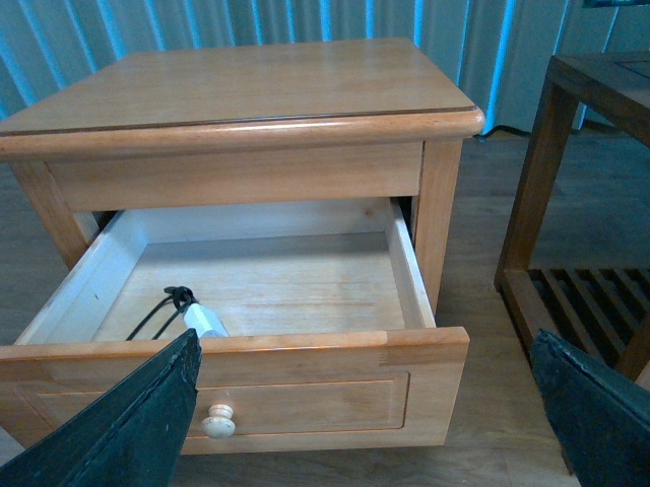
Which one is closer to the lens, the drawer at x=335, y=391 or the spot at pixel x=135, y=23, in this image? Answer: the drawer at x=335, y=391
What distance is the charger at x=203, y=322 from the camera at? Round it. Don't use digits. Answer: forty centimetres
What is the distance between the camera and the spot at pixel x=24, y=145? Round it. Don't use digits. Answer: thirty-seven centimetres
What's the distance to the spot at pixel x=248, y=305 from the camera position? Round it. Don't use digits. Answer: forty-six centimetres
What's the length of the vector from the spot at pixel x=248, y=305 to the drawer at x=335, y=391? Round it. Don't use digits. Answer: nineteen centimetres
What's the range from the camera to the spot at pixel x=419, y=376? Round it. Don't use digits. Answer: twenty-nine centimetres
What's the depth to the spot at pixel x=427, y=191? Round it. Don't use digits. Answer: forty-two centimetres
